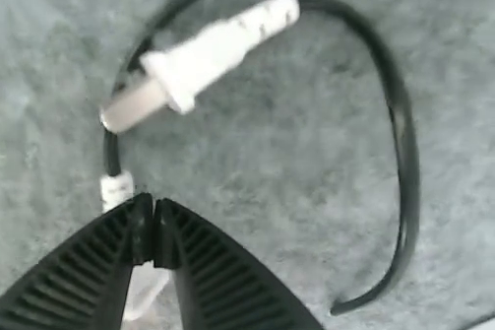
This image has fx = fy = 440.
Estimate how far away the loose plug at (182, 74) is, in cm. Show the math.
Physical size ≈ 5.2 cm
Edge pixels: (101, 111), (280, 32)
Size in pixels = √((280 − 101)² + (111 − 32)²) = 196 px
Depth = focal length × physical size ÷ size in pixels = 440 × 5.2 ÷ 196 = 11.7 cm
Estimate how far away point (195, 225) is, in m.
0.114
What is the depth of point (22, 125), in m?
0.124
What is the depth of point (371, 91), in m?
0.125
